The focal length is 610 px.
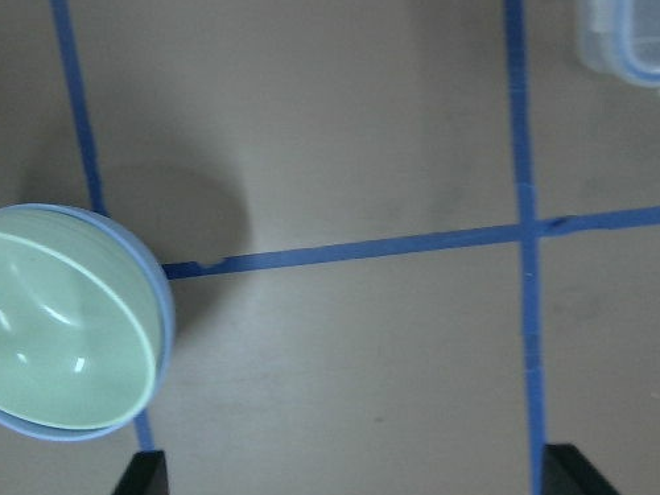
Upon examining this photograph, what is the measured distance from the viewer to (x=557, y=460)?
138mm

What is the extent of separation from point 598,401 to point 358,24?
0.834 ft

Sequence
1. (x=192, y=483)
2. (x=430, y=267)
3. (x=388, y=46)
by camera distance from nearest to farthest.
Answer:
(x=388, y=46)
(x=430, y=267)
(x=192, y=483)

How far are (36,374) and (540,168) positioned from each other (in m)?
0.30

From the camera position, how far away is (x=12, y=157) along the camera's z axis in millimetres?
350

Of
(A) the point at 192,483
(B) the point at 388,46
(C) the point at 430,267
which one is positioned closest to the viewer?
(B) the point at 388,46

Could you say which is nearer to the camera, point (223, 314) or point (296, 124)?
point (296, 124)

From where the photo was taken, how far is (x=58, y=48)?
1.092 ft

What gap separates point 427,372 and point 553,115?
0.16m

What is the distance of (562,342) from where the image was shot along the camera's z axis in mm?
358

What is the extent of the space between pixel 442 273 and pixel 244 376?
0.445 ft

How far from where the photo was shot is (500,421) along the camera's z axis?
0.37 metres

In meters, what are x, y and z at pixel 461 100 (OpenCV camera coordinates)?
(0.070, -0.078, 0.329)

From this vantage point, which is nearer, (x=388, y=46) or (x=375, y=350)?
(x=388, y=46)

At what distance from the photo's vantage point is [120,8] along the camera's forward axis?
326mm

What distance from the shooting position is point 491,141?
0.33 m

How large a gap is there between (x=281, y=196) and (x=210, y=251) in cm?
5.5

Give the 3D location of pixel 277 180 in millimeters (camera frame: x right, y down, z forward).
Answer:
(-30, -38, 346)

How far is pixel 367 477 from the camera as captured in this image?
1.275ft

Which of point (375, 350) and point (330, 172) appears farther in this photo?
point (375, 350)

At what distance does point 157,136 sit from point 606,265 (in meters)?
0.26

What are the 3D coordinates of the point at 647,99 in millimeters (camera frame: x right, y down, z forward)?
(164, -77, 323)

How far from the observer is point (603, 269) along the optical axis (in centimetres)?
34.6
